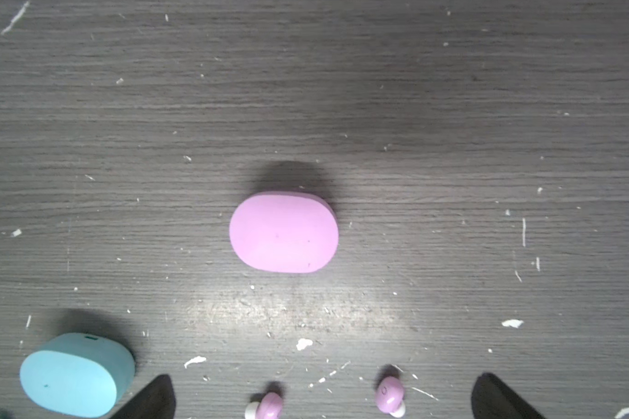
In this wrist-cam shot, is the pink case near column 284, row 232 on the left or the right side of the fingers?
left
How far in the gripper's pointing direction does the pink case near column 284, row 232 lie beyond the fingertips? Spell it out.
three inches
